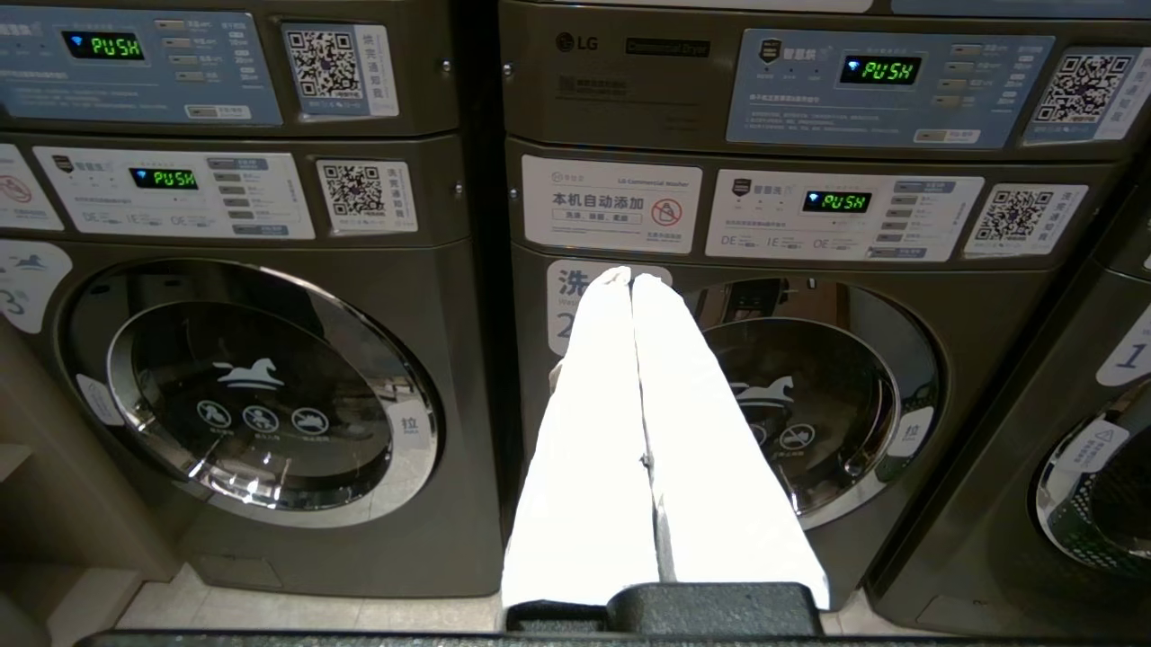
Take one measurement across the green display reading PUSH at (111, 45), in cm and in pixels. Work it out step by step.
Actual size: about 7.4 cm
Opposite edges: (65, 44), (141, 47)
Size in the image = sqrt((141 - 65)^2 + (47 - 44)^2) = 76 px
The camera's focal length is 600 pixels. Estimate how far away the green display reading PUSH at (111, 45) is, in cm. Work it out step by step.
Depth = focal length * actual size / size in the image = 600 * 7.4 / 76 = 58.4 cm
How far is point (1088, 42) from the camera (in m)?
0.540
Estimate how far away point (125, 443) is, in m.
1.008
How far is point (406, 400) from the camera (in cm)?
88.6
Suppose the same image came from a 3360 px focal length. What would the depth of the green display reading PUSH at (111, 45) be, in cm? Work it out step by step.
Depth = focal length * actual size / size in the image = 3360 * 7.4 / 76 = 327.2 cm
